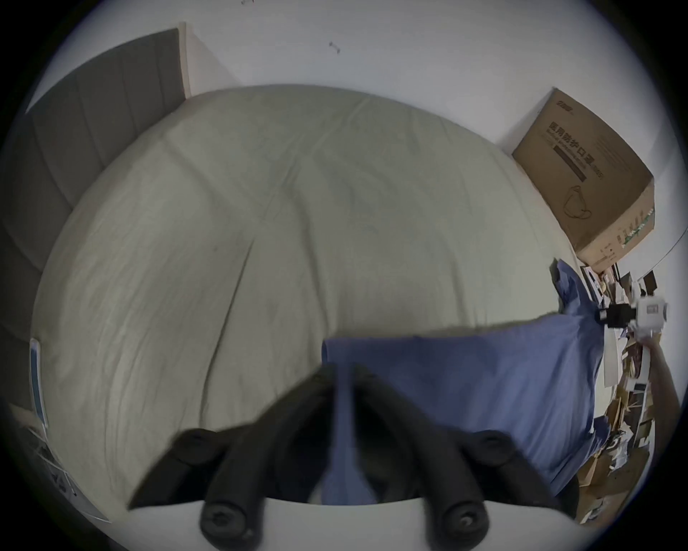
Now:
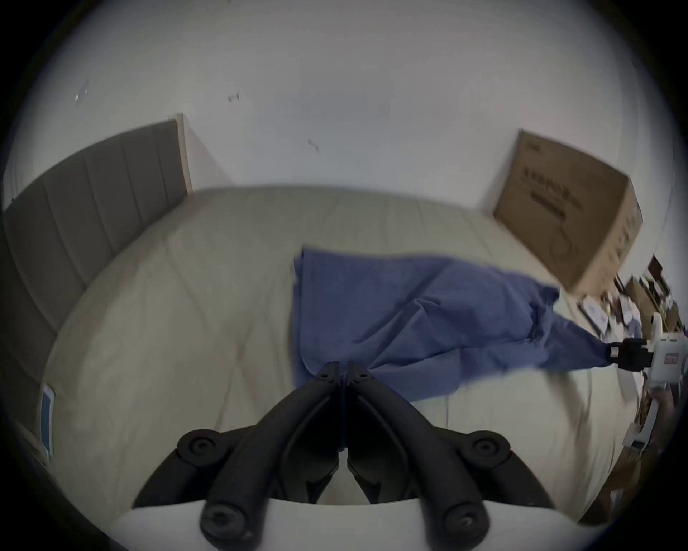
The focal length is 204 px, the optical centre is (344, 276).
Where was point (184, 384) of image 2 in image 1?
[188, 269]
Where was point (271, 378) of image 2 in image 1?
[304, 251]
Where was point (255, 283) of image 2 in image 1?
[277, 158]
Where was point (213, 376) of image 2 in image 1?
[227, 253]
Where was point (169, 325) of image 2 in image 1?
[170, 207]
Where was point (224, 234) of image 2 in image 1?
[235, 121]
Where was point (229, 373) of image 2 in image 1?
[249, 248]
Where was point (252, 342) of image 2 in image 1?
[279, 212]
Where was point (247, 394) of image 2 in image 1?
[273, 270]
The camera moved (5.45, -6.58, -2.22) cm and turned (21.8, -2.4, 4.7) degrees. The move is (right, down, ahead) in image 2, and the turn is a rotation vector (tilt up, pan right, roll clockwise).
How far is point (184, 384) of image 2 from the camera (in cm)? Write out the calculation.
Same point in image 1: (188, 269)
Lens distortion: too large to triangulate
Depth by eye: about 17.0 cm
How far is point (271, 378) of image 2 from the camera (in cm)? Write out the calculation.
Same point in image 1: (304, 251)
Lens distortion: too large to triangulate
Depth by eye: about 20.1 cm
